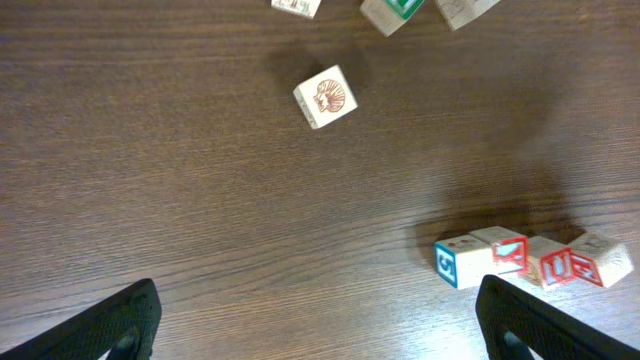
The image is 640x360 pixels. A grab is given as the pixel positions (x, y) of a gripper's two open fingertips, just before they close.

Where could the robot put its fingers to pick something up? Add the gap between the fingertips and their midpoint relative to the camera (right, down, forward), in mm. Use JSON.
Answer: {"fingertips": [[289, 118], [352, 84]], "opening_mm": 53, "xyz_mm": [0, -57, 232]}

